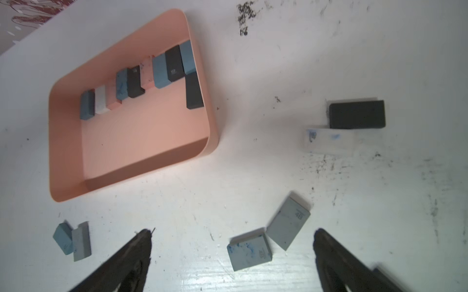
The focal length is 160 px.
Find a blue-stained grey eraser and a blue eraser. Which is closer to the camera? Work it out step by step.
Blue-stained grey eraser: at (249, 252), depth ≈ 17.7 cm
Blue eraser: at (186, 47), depth ≈ 23.4 cm
Compare the depths: 17.7 < 23.4
Closer: blue-stained grey eraser
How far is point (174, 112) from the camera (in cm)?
23.9
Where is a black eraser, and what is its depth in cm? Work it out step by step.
Location: (358, 114)
Edge pixels: (356, 102), (357, 128)
Size in the image = √((357 - 356)² + (128 - 102)²) = 26 px
True size ≈ 2.5 cm
Distance = focal length · true size / size in the image = 160 · 2.5 / 26 = 15.4 cm
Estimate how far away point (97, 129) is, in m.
0.284
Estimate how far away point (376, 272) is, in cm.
15.0
